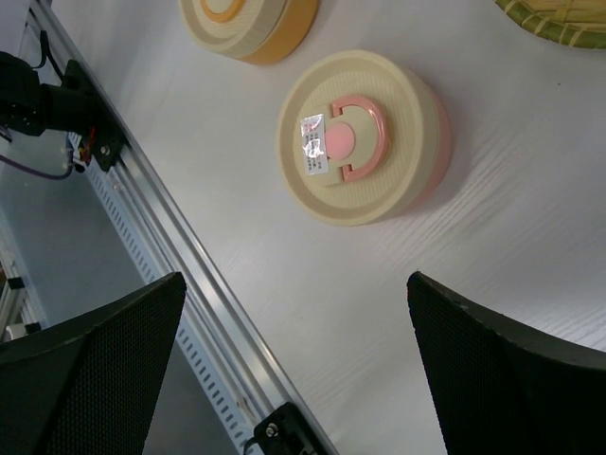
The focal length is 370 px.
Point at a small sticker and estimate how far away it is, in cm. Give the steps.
Position in the image: (312, 125)
Opposite edges: (311, 115), (317, 173)
Apparent size = sqrt((317 - 311)**2 + (173 - 115)**2) = 58 px
Actual size ~ 4.0 cm
Depth = focal length * actual size / apparent size = 370 * 4.0 / 58 = 25.5 cm
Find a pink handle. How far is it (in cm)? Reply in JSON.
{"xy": [350, 174], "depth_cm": 24.7}
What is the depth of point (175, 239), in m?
0.47
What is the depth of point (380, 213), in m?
0.24
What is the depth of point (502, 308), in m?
0.26
